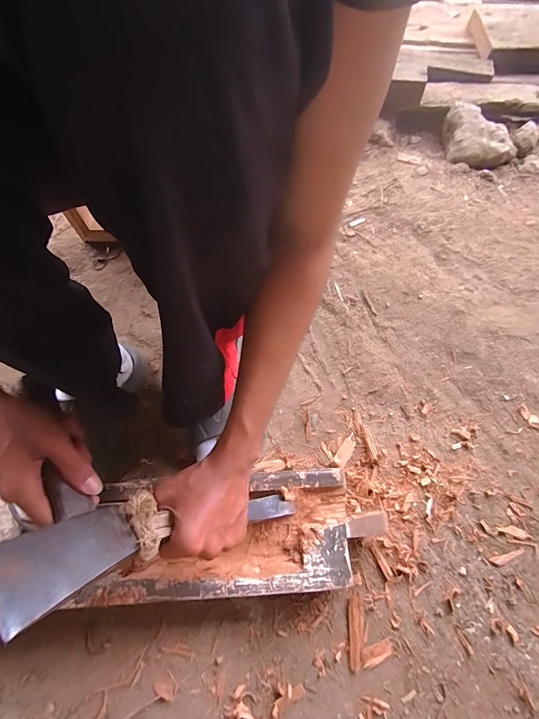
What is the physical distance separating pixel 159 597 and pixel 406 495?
1.129 ft

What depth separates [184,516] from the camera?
0.35 m

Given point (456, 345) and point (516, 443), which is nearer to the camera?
point (516, 443)

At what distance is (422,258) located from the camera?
0.66 meters

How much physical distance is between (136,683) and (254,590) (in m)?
0.18

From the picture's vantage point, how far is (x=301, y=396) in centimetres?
56.3

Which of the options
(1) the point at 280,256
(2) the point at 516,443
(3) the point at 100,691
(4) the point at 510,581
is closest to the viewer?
(1) the point at 280,256

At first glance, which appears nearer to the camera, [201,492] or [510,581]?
[201,492]

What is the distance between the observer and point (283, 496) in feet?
1.46

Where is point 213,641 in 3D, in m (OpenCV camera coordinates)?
(-0.069, 0.349, 0.432)

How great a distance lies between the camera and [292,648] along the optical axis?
0.42 m

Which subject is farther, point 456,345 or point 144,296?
point 144,296

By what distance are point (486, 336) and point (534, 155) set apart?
476 mm

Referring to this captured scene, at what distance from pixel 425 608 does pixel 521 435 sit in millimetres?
287

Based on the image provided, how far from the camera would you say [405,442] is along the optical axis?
53.2 cm

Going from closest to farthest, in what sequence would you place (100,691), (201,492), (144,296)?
(201,492) < (100,691) < (144,296)

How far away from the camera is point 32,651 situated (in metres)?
0.43

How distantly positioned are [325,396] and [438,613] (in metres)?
0.31

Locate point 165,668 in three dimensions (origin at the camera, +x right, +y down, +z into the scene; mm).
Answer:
(-124, 370, 417)

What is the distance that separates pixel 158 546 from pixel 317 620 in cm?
24.6

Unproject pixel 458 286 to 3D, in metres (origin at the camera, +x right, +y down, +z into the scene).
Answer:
(0.343, -0.132, 0.633)

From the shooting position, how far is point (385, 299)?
2.068ft

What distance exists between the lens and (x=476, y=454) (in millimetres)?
521
